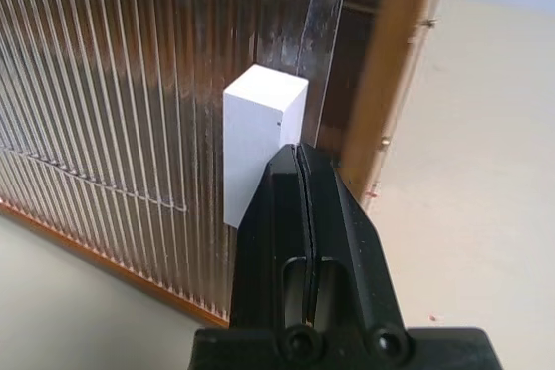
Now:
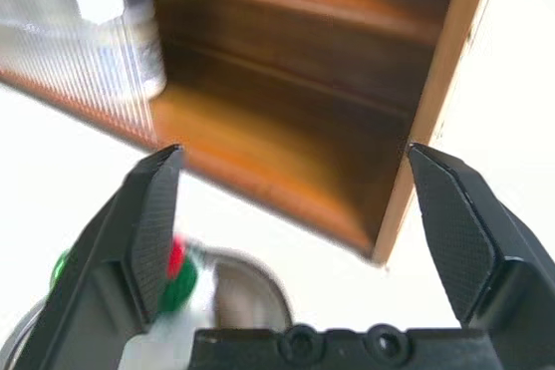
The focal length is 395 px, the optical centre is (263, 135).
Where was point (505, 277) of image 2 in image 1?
on the gripper
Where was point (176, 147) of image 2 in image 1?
on the gripper
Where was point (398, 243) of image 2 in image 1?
hidden
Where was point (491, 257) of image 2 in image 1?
on the gripper
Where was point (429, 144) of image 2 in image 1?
hidden
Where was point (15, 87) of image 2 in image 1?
out of view
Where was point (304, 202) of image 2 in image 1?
hidden
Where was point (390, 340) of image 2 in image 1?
on the gripper
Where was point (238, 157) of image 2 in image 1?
hidden
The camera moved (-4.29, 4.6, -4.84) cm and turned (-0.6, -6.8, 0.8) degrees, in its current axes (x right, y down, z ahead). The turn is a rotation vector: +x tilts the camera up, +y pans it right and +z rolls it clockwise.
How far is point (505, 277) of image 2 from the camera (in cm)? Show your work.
In image 1: it moves with the camera, so can't triangulate
Depth ≈ 7.0 cm
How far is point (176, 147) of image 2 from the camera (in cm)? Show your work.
In image 1: it moves with the camera, so can't triangulate
Depth ≈ 10.9 cm
